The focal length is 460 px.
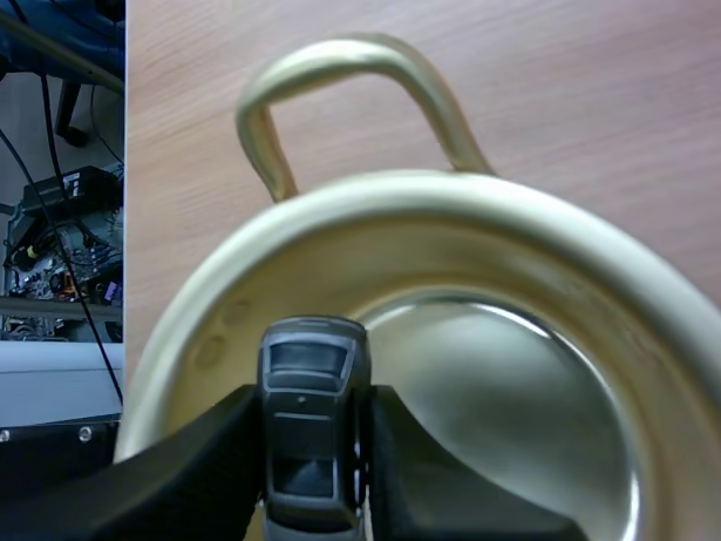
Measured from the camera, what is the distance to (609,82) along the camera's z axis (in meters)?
0.154

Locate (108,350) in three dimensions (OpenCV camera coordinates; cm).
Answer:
(-36.7, 11.6, 66.0)

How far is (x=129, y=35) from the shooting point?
280 millimetres

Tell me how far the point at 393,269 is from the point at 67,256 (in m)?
1.213

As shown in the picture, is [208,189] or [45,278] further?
[45,278]

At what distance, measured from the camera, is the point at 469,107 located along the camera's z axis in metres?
0.177

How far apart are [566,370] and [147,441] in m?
0.135

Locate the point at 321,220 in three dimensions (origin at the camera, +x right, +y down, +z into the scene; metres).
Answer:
(-0.010, -0.013, 0.122)

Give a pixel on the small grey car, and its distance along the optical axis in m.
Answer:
(310, 427), 0.101 m

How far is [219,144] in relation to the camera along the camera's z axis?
0.234m

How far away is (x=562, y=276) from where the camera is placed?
105mm

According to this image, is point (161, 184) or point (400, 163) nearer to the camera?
point (400, 163)

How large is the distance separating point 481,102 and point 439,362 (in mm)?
100

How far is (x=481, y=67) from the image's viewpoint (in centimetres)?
17.6

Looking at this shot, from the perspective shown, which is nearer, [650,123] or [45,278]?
[650,123]

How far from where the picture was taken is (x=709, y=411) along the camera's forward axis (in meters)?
0.082

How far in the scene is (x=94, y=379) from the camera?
0.627 m

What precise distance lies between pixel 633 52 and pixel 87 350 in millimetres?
708
